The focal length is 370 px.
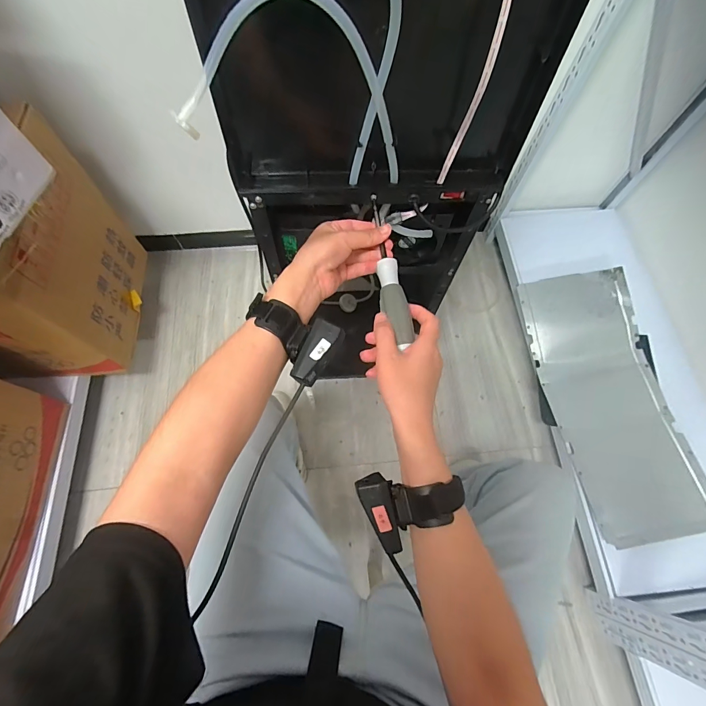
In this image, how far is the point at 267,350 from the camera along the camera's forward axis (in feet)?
1.182

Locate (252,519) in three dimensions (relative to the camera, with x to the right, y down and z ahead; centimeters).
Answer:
(-13.3, 21.9, 48.2)

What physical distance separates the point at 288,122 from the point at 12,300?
570mm

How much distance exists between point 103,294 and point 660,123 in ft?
5.303

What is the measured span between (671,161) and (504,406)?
2.918ft

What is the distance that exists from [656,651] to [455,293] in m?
1.008

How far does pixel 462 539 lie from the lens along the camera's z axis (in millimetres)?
325

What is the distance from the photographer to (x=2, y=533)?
0.750 metres

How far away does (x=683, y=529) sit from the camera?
0.909 meters

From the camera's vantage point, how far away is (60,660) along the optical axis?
0.188 m

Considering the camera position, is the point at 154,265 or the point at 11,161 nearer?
the point at 11,161

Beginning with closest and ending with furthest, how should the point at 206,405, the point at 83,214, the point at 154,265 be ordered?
the point at 206,405, the point at 83,214, the point at 154,265

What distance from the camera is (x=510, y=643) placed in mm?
285

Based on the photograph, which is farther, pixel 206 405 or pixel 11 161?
pixel 11 161

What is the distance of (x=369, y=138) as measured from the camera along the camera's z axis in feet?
1.354

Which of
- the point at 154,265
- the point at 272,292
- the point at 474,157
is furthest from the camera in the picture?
the point at 154,265

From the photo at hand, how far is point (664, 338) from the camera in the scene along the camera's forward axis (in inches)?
45.07

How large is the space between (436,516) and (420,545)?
4.5 centimetres

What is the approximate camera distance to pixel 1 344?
29.67 inches

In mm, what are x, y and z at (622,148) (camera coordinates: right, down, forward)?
(812, -618, 1105)

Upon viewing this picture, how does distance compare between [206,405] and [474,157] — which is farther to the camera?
[474,157]

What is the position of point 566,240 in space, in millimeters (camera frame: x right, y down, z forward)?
(726, -384, 1246)

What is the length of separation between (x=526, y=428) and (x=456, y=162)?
88.8 cm
